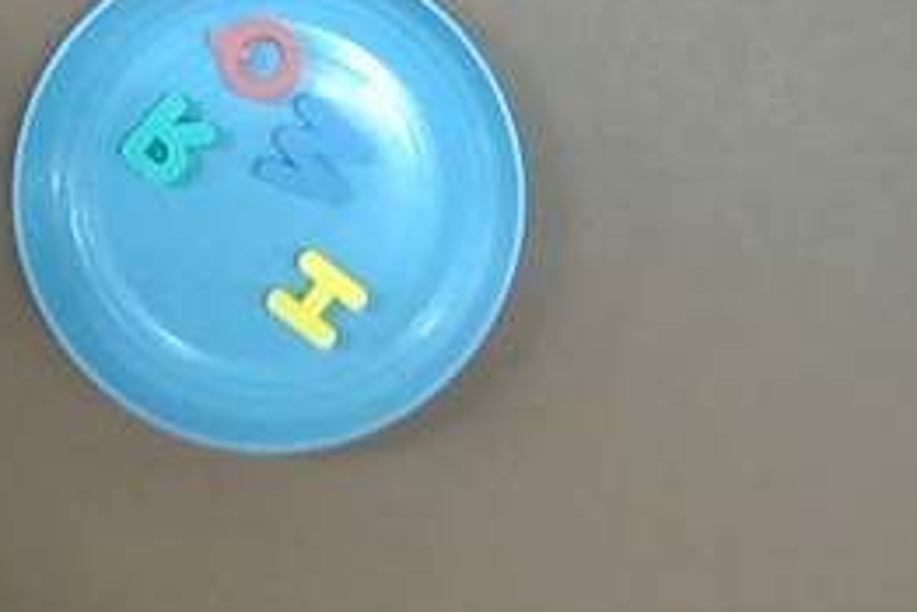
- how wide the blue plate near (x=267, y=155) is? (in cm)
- 19.5 centimeters.
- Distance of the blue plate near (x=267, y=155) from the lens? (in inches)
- 21.0 inches.
